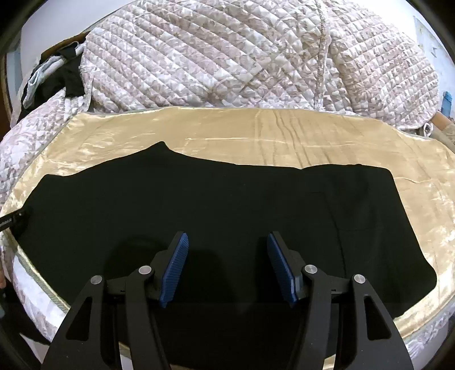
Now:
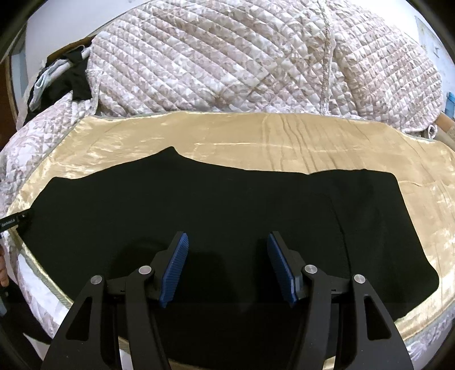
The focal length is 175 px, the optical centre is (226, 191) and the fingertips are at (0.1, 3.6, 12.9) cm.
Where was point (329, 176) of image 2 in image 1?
[324, 171]
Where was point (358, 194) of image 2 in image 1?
[353, 189]
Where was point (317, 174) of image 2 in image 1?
[310, 169]
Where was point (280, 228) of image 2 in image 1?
[277, 226]
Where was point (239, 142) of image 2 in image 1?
[230, 137]
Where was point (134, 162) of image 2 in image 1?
[125, 158]
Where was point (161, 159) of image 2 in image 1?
[152, 154]
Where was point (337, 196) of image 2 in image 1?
[331, 192]
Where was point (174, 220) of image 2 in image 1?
[169, 218]
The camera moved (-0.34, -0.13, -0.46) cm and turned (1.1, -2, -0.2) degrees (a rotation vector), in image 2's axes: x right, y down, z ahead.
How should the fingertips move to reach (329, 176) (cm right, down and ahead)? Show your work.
Same point in image 1: (324, 171)
Lens distortion: too large to triangulate
Estimated depth: about 17.5 cm
Right of the camera: about 11.8 cm
Down from the camera: about -1.7 cm
Offset = (right, down, depth) - fingertips = (11.8, -1.7, 17.5) - (0.1, 3.6, 12.9) = (11.7, -5.3, 4.6) cm
Between the fingers? no
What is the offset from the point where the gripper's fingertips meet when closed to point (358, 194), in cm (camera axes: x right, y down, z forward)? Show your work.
Same point in image 1: (353, 189)
Lens distortion: too large to triangulate
Estimated depth: about 14.3 cm
Right of the camera: about 13.6 cm
Down from the camera: about 0.3 cm
Offset = (right, down, depth) - fingertips = (13.6, 0.3, 14.3) - (0.1, 3.6, 12.9) = (13.5, -3.3, 1.4) cm
Between the fingers? no
